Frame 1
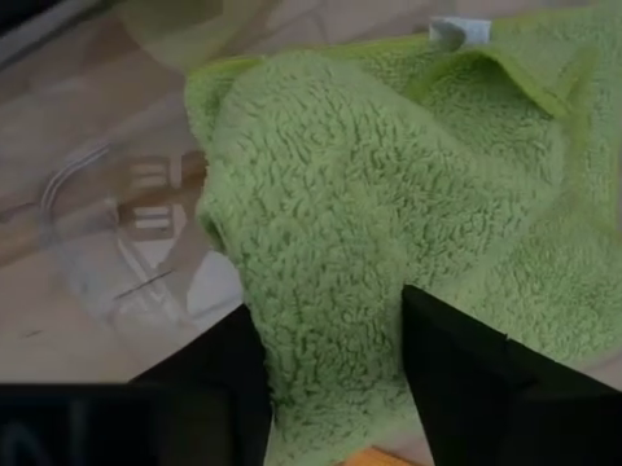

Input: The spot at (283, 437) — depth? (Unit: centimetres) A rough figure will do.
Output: 9 centimetres
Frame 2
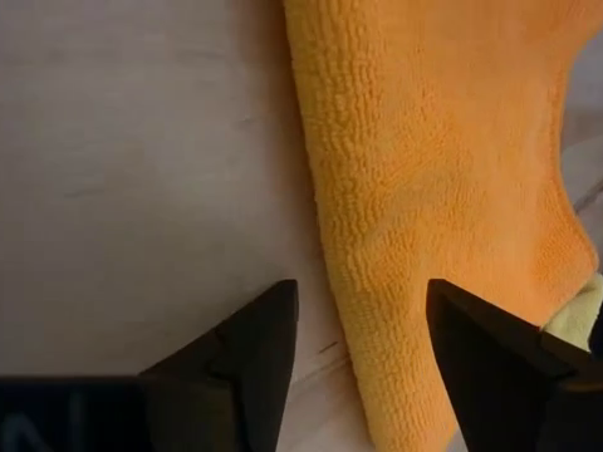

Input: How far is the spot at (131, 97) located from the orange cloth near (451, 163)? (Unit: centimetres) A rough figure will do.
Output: 11 centimetres
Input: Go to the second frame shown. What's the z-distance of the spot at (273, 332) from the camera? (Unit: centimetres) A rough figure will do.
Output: 8 centimetres
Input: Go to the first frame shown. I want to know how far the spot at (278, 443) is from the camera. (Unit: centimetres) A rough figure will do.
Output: 9 centimetres
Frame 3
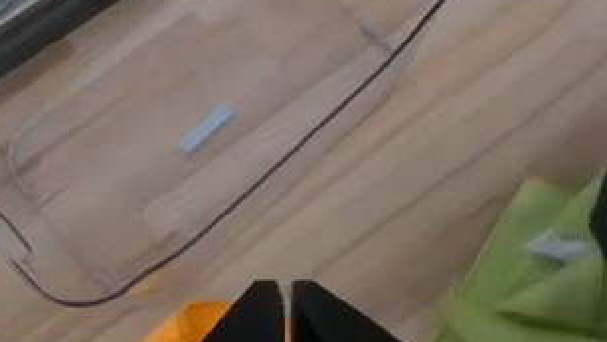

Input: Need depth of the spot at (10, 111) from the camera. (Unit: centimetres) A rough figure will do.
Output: 39 centimetres
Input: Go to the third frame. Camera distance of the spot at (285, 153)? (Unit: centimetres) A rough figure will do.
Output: 39 centimetres
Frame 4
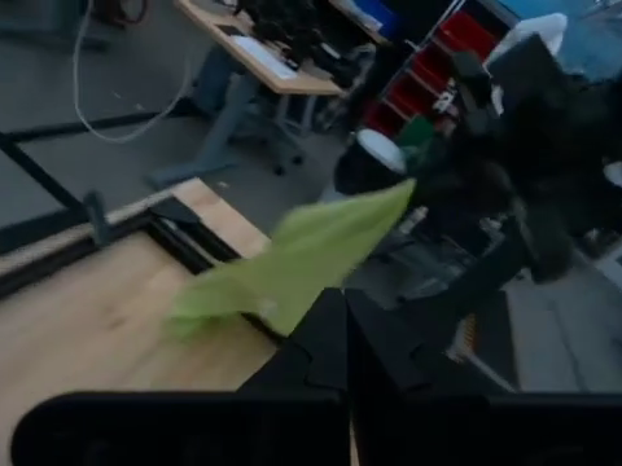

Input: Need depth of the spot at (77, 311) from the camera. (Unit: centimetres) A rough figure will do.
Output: 42 centimetres
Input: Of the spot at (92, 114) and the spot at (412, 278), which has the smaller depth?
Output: the spot at (92, 114)
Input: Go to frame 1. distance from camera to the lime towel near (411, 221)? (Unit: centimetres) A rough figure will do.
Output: 11 centimetres
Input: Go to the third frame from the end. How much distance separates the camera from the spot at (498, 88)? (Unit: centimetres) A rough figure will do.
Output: 16 centimetres
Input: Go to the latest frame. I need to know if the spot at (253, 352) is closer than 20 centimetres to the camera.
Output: no
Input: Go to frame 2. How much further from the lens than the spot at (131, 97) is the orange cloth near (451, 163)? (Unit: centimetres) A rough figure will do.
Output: 7 centimetres
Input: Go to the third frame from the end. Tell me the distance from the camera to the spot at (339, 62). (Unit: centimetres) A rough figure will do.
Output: 9 centimetres
